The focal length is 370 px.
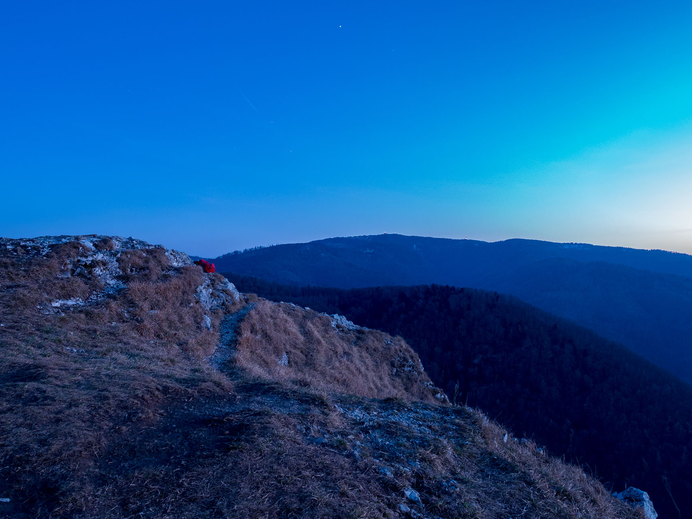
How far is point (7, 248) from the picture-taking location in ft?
55.5

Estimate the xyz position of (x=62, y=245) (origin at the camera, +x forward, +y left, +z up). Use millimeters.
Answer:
(18033, 14460, 659)

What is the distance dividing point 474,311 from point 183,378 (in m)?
79.1

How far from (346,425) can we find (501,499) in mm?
3174

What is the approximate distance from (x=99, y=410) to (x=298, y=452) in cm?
388

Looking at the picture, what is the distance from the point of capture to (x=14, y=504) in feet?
14.2

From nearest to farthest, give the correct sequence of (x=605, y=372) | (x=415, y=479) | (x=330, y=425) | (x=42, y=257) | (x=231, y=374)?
(x=415, y=479), (x=330, y=425), (x=231, y=374), (x=42, y=257), (x=605, y=372)

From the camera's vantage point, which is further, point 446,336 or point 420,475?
point 446,336

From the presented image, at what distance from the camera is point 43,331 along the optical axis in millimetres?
11710

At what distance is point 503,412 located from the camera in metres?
58.7

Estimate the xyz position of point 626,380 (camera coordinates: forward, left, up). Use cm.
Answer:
(6535, -4818, -2090)

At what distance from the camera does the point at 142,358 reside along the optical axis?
37.8 ft

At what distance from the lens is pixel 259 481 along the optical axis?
16.7 feet

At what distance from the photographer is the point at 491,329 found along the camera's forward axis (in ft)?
250

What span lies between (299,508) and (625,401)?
75.1 meters

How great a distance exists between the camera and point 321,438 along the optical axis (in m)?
6.89

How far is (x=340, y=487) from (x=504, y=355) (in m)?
72.5

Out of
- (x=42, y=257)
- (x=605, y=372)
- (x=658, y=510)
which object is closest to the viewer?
(x=42, y=257)

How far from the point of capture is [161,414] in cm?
716

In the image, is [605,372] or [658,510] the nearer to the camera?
[658,510]

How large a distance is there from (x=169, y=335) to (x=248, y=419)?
9.80 metres

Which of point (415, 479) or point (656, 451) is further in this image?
point (656, 451)

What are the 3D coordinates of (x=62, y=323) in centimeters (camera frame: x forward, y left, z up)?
(1278, 1024, -233)
